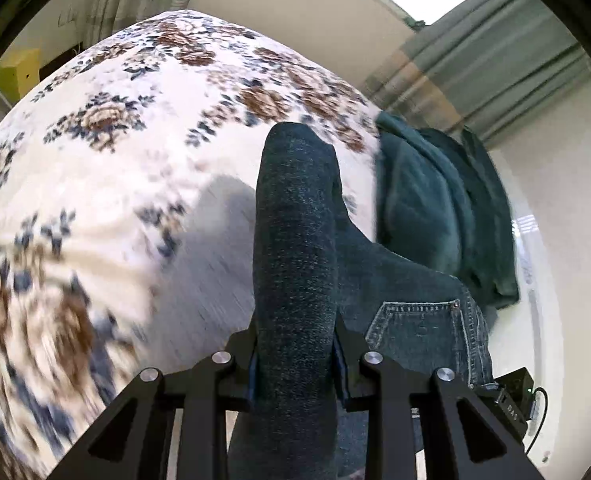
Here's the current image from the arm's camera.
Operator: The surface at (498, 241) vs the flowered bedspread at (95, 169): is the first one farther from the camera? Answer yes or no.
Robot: yes
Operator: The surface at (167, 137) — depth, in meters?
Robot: 0.377 m
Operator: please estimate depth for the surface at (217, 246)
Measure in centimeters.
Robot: 35.7 cm
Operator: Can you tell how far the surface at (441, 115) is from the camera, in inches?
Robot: 41.0 in
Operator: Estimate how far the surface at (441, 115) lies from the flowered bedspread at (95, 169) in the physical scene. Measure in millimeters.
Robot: 1506 mm
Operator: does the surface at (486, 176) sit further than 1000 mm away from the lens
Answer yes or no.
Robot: no
